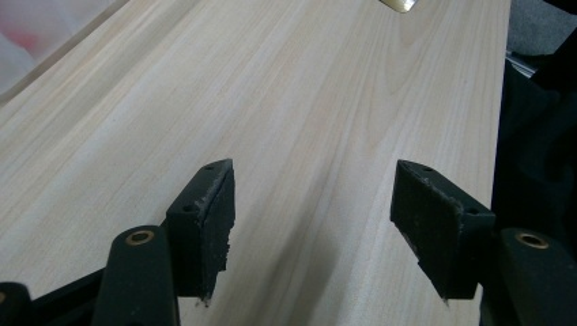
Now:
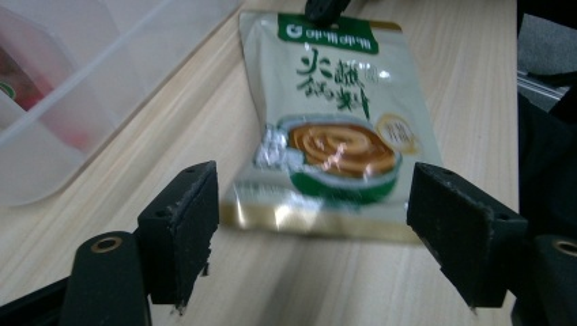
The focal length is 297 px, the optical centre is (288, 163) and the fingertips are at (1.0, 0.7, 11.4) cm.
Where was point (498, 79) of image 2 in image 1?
[490, 28]
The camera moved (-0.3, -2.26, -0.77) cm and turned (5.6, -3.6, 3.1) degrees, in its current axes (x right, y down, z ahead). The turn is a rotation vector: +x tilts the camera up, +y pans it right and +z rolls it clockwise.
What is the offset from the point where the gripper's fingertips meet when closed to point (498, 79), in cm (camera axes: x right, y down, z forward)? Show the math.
Match in image 1: (490, 28)
Lens distortion: small
Corrected for the turn = (490, 28) rotated by (-5.6, 3.6, -3.1) degrees = (502, 45)
Shift in y = 45 − 79 = -34 px
Pixels from centre = 45 − 163 = -118 px
Depth = (focal length × move down − pixels from centre × move ahead) ÷ shift = (297 × (-2.26) − (-118) × (-0.77)) ÷ (-34) = (-671.22 − 90.86) ÷ (-34) = -762.08 ÷ (-34) = 22.4 cm
Right of the camera ≈ 16.1 cm
Down from the camera ≈ -6.4 cm
From the fingertips = (right, down, depth) − fingertips = (16.1, -6.4, 22.4) − (1.0, 0.7, 11.4) = (15.1, -7.1, 11.0) cm
Is that point where the fingertips would close? no
